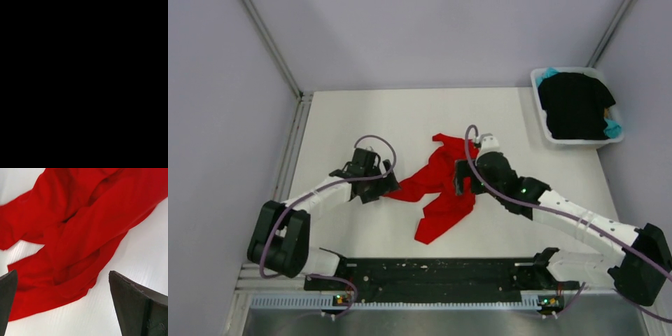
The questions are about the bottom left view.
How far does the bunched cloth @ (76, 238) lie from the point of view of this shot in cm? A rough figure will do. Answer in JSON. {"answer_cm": 26}
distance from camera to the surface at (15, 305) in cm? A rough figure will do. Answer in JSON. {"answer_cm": 29}
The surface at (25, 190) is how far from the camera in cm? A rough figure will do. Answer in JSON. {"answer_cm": 31}
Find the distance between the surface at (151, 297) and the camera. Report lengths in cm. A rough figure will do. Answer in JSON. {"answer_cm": 9}
